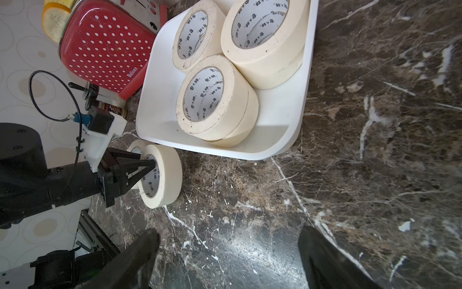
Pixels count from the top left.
how much sideways and how much vertical for the gripper to target the art tape roll at [196, 33]
1. 6.9 cm to the right, 12.6 cm down
2. 6.9 cm to the left, 12.6 cm up
3. 6.9 cm to the left, 12.6 cm down
4. 6.9 cm to the right, 12.6 cm up
2. 6.9 cm to the left, 12.6 cm up

Operator question: is the shallow white plastic box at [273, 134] to the gripper's left in this view?
1. Yes
2. No
2. No

find the forward offset of the art tape roll at [196, 33] from the fingertips along the approach axis
1. 30.6 cm
2. 15.5 cm
1. 30.6 cm

If the hand keeps moving straight where it points, how far until the fingertips are level with the shallow white plastic box?
1. 7.6 cm
2. 16.4 cm
2. 16.4 cm

